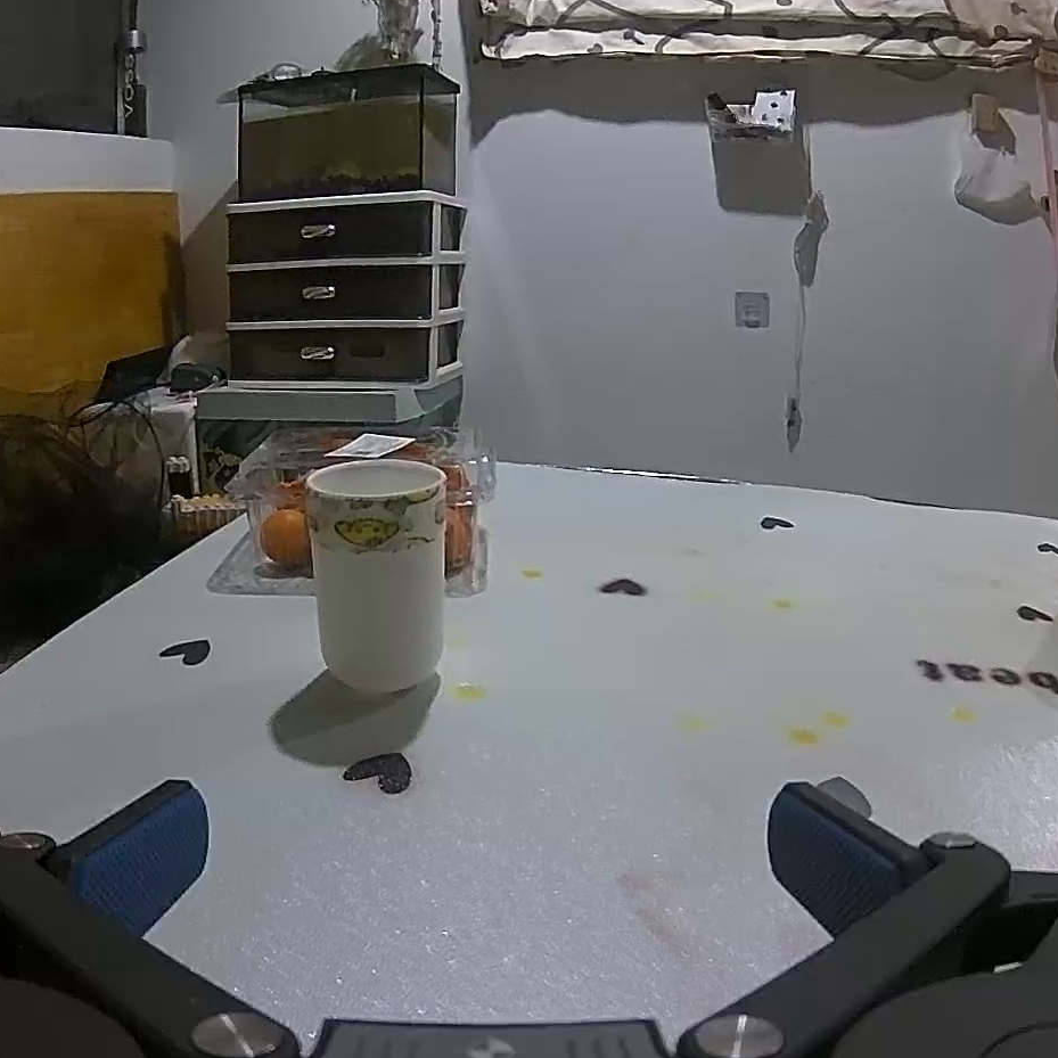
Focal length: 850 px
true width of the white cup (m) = 0.06
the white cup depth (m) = 0.36
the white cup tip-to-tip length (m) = 0.11
